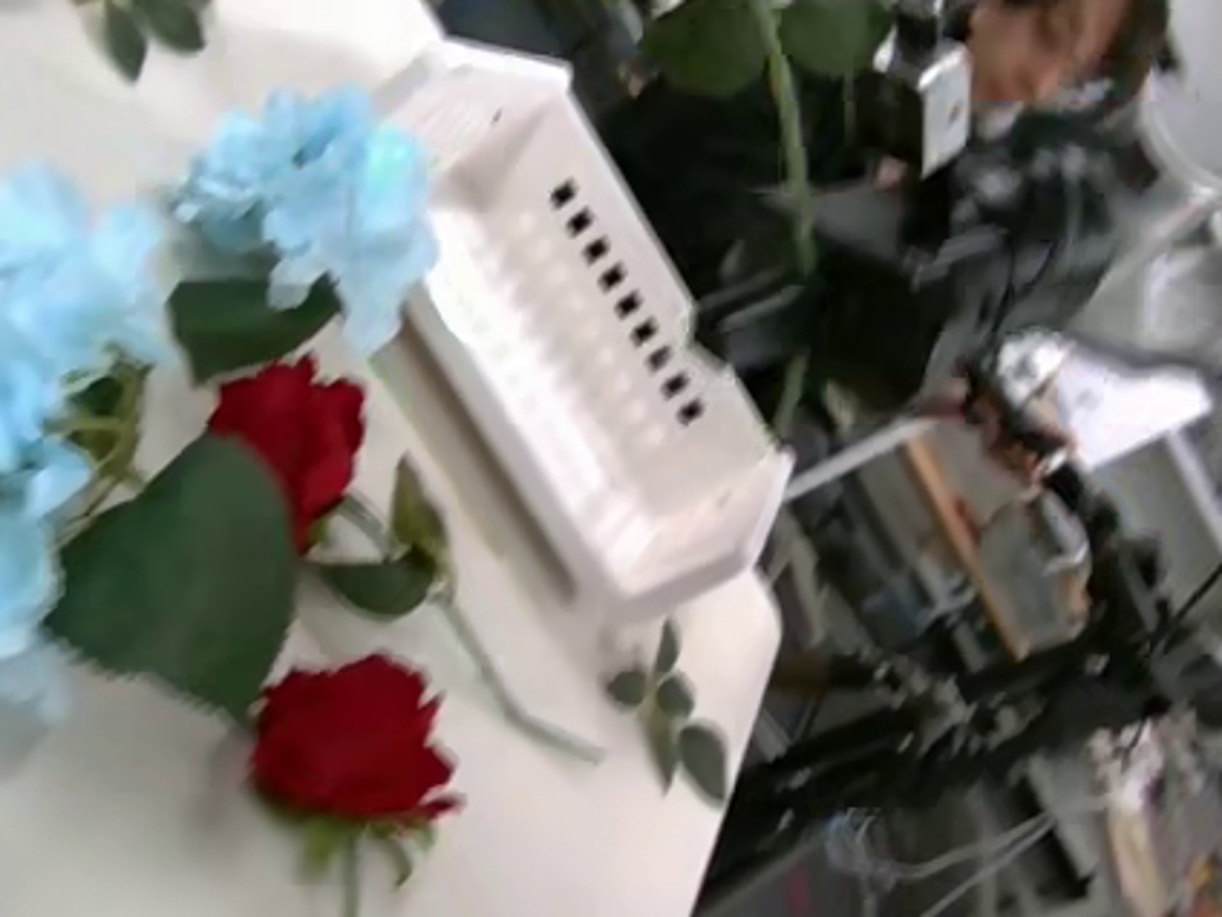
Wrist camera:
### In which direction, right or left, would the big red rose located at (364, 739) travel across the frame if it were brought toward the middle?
Right

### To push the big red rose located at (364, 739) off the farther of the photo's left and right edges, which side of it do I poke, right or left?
Left

